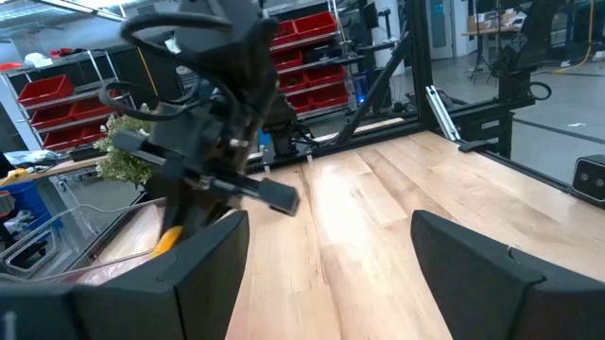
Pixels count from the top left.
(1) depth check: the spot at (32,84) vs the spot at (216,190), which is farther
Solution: The spot at (32,84)
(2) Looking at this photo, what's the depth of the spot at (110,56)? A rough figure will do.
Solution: Approximately 3.5 metres
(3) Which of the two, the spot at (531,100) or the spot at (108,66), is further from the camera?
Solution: The spot at (108,66)
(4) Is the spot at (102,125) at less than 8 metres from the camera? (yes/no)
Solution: Yes
